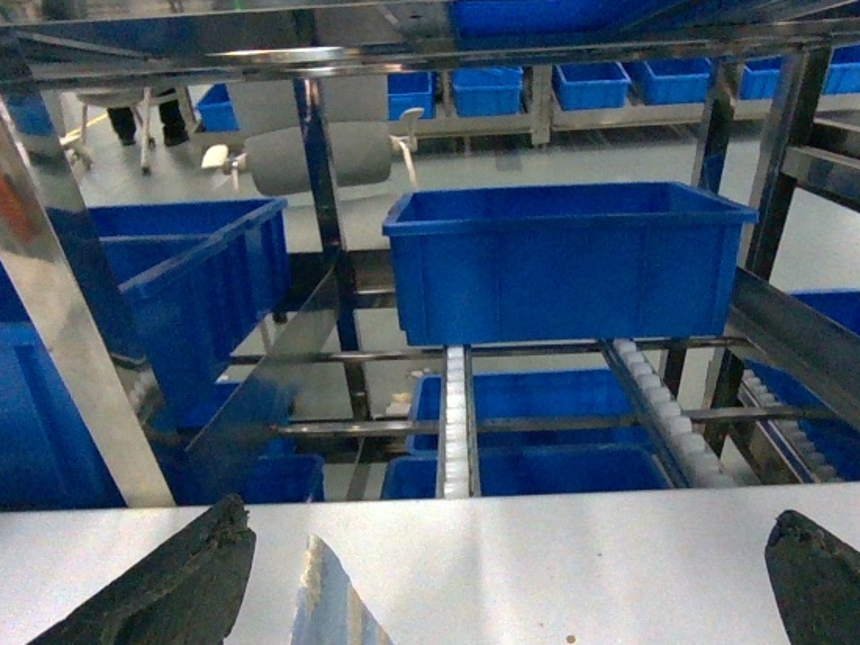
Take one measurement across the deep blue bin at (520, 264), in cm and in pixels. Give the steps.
Physical span ≈ 43.8 cm
Edge pixels: (394, 269), (735, 256)
Span in pixels = √((735 − 394)² + (269 − 256)²) = 341 px
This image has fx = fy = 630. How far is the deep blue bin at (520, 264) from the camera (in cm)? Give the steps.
Distance from the camera = focal length × physical span ÷ span in pixels = 630 × 43.8 ÷ 341 = 80.9 cm
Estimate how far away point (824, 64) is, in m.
0.883
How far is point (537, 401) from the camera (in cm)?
127.6
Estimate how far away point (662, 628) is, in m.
0.357
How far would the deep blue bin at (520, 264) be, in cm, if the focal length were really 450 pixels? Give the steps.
Distance from the camera = focal length × physical span ÷ span in pixels = 450 × 43.8 ÷ 341 = 57.8 cm
